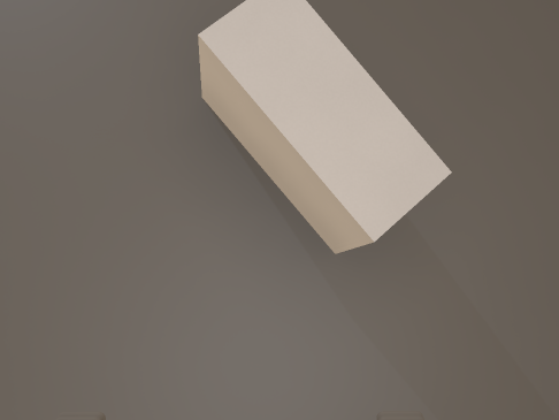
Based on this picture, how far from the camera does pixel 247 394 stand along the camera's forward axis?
20.3 cm

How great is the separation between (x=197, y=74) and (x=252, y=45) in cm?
5.9

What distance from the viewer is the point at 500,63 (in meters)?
0.238

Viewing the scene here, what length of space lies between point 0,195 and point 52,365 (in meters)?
0.067

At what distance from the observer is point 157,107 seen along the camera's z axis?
0.707ft

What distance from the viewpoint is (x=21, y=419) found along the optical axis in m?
0.193

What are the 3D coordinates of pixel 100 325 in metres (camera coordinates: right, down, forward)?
(-0.067, 0.043, 0.201)

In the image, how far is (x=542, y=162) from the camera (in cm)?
23.3

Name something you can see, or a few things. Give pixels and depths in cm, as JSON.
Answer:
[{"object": "block", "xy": [314, 117], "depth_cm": 16.6}]

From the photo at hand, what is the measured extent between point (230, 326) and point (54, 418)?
0.070m

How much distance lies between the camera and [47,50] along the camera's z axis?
21.4 centimetres

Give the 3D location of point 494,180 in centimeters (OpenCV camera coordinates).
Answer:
(9.5, -1.3, 22.9)

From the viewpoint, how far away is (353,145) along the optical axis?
0.166 m

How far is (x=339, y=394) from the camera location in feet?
0.679
